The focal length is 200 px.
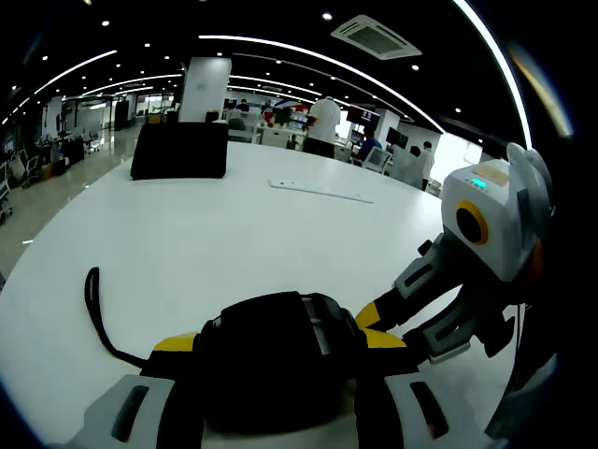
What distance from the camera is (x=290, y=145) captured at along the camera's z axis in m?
3.27

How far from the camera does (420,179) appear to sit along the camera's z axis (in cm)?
149.8

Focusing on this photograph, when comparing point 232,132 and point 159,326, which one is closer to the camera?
point 159,326

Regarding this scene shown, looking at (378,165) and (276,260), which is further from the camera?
(378,165)

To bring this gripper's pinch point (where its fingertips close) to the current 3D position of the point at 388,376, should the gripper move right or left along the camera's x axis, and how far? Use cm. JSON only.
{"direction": "right", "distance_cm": 3.7}

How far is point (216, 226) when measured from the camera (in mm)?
261

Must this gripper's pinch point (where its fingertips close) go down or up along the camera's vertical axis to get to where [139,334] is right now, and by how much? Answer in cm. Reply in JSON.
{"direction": "down", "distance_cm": 2.0}

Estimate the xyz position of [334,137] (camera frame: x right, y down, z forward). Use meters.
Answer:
(0.688, -1.471, 2.635)

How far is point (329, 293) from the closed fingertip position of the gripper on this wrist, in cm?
10.2

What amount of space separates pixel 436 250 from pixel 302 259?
157 mm

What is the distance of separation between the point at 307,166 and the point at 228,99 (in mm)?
6050

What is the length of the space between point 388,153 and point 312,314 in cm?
338.0

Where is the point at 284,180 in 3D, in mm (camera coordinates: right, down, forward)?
(-8, -148, 500)

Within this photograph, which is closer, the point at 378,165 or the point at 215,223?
the point at 215,223

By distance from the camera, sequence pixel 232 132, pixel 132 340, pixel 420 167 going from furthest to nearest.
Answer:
1. pixel 232 132
2. pixel 420 167
3. pixel 132 340

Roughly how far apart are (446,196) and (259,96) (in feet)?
22.45

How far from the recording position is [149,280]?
0.16 metres

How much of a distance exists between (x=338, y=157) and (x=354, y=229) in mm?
3311

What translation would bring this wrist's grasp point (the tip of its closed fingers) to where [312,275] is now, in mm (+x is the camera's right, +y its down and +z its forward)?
(25, -14, 111)

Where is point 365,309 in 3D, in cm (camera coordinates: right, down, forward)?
(6.6, 6.0, 15.1)

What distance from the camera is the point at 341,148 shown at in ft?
10.50

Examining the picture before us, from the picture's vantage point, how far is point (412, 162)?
141.4cm

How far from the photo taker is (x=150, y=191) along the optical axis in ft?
1.00

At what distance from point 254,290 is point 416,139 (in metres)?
7.31

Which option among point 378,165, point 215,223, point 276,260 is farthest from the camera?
point 378,165

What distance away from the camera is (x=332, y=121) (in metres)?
2.50

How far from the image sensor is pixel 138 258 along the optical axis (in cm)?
17.7
